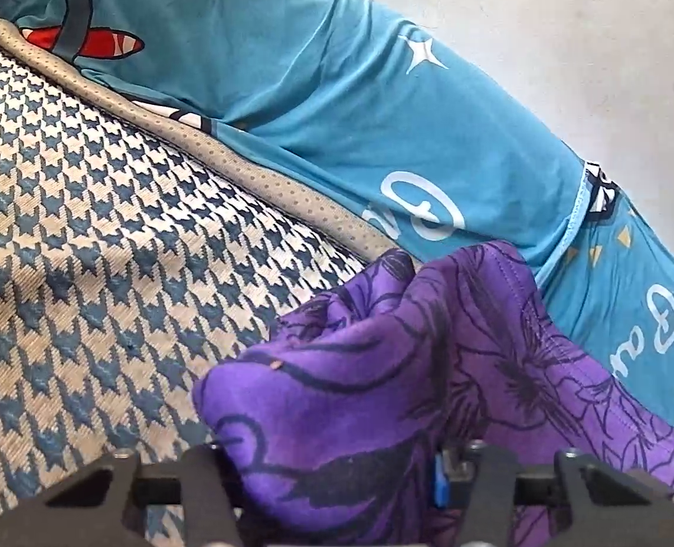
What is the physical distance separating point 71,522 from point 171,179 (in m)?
0.265

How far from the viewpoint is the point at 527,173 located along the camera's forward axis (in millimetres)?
349

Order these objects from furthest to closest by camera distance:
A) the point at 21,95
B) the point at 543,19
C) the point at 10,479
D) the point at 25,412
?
the point at 543,19 → the point at 21,95 → the point at 25,412 → the point at 10,479

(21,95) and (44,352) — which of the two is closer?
(44,352)

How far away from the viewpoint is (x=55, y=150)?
0.244 metres

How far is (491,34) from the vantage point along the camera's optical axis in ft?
1.219

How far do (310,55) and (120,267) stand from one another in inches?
8.96

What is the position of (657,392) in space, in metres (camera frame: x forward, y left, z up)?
(0.409, -0.384, -0.131)

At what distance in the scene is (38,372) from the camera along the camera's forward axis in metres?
0.156

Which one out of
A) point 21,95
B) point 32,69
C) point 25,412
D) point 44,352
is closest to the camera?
point 25,412

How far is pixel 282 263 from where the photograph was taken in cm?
29.1

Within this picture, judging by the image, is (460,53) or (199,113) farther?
(460,53)

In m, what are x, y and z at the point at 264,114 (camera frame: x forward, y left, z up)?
(0.347, 0.060, 0.134)

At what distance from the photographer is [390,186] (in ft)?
1.192

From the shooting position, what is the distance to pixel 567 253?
0.362 m

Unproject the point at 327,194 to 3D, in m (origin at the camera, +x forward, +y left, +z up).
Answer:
(0.349, 0.007, 0.064)

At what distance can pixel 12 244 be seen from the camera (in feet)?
0.599

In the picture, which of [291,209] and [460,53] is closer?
[291,209]

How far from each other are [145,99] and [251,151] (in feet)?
0.350

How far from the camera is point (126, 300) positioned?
0.206m

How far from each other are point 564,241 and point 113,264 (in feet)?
1.158

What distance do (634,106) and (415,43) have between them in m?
0.252

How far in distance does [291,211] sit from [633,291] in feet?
1.123
